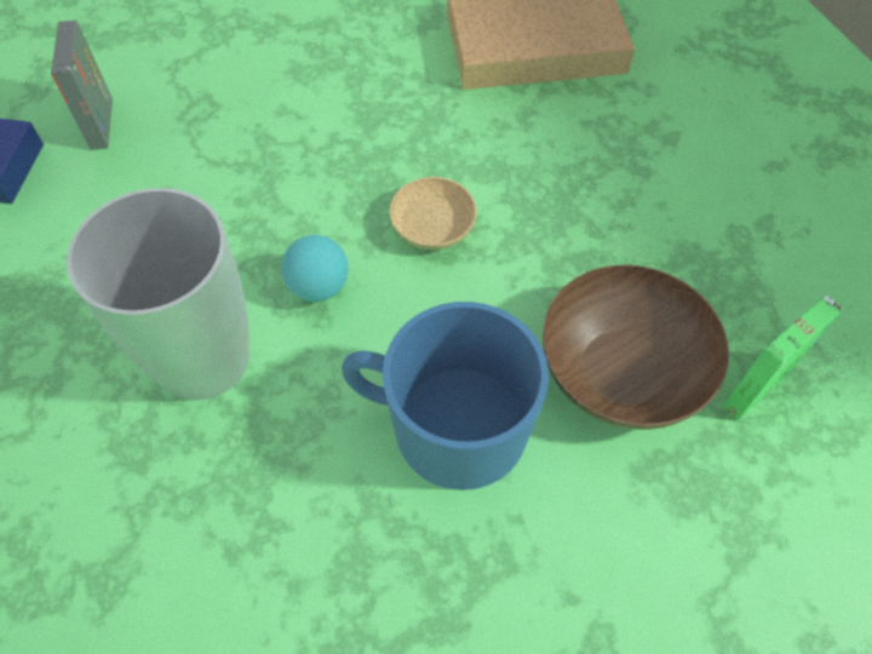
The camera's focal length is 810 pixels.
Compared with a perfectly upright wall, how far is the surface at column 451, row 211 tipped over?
90 deg.
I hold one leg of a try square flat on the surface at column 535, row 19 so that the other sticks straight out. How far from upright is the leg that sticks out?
0 deg.
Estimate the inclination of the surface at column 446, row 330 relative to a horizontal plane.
87 deg.
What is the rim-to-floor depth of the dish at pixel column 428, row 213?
13 millimeters.
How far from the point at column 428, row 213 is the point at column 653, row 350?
179 millimeters.
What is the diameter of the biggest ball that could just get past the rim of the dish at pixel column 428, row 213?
57 millimeters.
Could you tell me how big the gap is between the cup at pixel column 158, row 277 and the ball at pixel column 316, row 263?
33 millimeters.
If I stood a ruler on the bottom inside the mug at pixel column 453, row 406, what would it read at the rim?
68 millimeters.
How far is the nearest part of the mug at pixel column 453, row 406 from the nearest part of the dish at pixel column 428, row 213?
82 millimeters.
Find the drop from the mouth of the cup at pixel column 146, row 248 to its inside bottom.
114 millimeters.
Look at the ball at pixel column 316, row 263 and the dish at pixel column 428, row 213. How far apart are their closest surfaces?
41 millimeters.
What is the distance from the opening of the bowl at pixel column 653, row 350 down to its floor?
33 millimeters.
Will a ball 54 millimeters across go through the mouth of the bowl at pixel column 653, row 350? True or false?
True.
